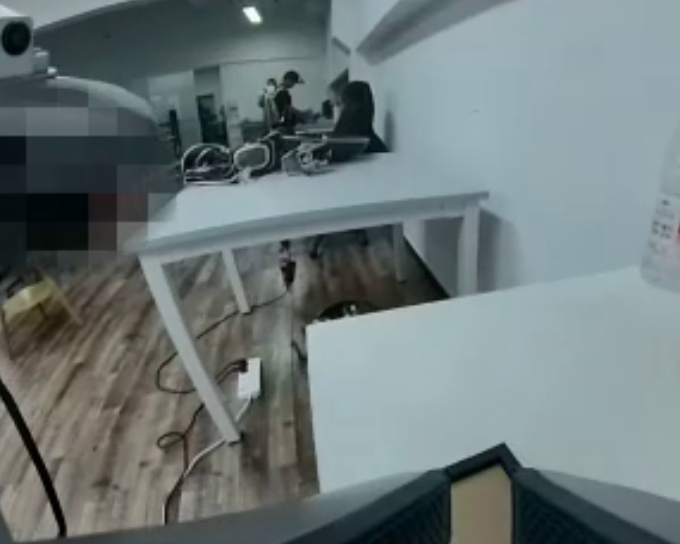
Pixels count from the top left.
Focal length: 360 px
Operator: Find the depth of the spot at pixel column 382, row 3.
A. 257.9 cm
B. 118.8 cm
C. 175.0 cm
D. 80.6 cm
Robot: C
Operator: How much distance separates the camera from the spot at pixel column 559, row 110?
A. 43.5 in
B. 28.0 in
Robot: B
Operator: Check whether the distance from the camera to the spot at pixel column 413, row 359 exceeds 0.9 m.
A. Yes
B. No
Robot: B
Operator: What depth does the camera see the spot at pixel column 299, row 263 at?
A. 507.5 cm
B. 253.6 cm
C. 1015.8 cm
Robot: B
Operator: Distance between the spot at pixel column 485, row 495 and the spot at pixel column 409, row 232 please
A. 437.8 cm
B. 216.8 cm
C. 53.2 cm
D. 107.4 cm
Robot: B
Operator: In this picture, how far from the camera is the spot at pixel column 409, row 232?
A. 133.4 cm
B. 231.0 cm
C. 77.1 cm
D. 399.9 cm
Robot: B
